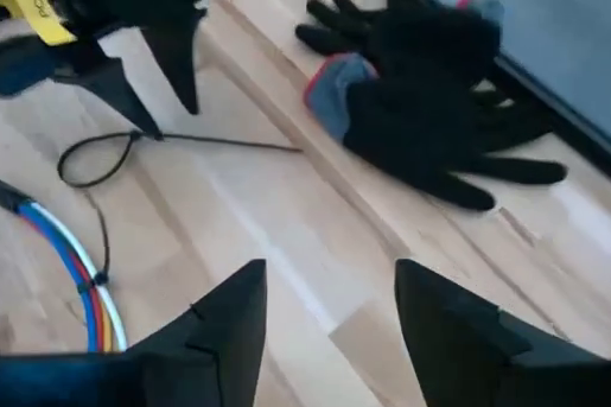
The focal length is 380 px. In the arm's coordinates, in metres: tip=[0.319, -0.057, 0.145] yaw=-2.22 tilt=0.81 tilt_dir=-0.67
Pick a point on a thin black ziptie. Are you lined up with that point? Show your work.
Thin black ziptie: at (129, 150)
Where the gripper would land, going straight down: (315, 345)
Offset right in the image: about -0.148 m
Offset up in the image: about 0.147 m
Image right, in the arm's axes = (cos(yaw), sin(yaw)) = (cos(-2.22), sin(-2.22)) = (-0.605, -0.797)
Image up, in the arm's axes = (-sin(yaw), cos(yaw)) = (0.797, -0.605)
Move = offset right * image right + offset up * image up = -0.148 * (-0.605, -0.797) + 0.147 * (0.797, -0.605) = (0.207, 0.029) m
New position = tip + move = (0.319, -0.057) + (0.207, 0.029) = (0.526, -0.028) m
Distance to move = sqrt(0.207^2 + 0.029^2) = 0.209 m
Lined up (within 0.02 m)? 0.209 >= 0.02, so no
